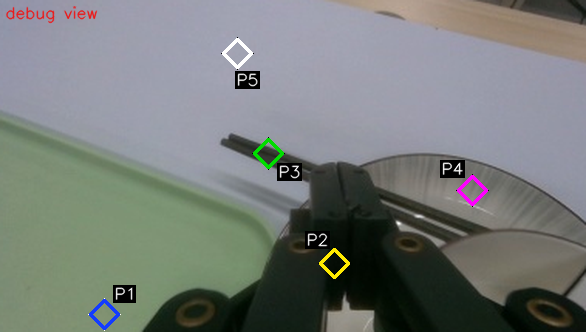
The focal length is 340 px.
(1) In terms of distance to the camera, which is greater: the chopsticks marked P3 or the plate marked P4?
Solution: Of the chopsticks marked P3 and the plate marked P4, the more remote from the camera is the chopsticks.
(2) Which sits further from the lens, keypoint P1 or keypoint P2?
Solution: From the camera's viewpoint, the farther of keypoint P2 and keypoint P1 is keypoint P1.
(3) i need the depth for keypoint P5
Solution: The camera sees keypoint P5 at a depth of 267mm.
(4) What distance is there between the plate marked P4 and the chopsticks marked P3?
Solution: The plate marked P4 and the chopsticks marked P3 are 124mm apart.
